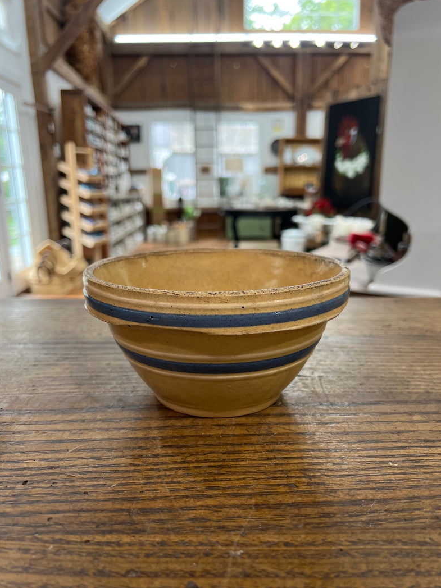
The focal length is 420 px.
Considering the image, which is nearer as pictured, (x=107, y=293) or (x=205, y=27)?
(x=107, y=293)

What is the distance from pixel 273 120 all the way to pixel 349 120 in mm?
3557

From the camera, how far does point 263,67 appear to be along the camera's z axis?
8.32 metres

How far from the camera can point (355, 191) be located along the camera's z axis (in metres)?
5.50

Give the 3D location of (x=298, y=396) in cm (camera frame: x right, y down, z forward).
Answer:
(10, 13, 55)

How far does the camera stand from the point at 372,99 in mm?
4856

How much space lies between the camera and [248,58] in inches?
324

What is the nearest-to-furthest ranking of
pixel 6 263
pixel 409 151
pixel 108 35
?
pixel 409 151, pixel 6 263, pixel 108 35

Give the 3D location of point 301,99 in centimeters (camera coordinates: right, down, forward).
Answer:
(162, -386, 837)

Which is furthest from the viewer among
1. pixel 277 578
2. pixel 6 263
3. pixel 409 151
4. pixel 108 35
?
pixel 108 35

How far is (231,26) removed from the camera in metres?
7.91

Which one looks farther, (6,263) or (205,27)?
(205,27)

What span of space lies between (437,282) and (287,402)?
50.5 inches

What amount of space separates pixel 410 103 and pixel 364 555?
164cm

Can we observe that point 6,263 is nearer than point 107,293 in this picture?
No

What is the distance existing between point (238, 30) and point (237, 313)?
29.6 ft

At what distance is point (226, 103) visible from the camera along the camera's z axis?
27.5 feet

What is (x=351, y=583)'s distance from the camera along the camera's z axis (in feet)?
0.96

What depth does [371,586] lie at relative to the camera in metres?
0.29

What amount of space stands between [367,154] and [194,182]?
4568 mm

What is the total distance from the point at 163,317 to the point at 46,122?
182 inches

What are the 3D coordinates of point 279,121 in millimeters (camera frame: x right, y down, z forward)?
(1202, -3524, 8584)

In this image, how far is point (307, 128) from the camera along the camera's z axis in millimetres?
8520
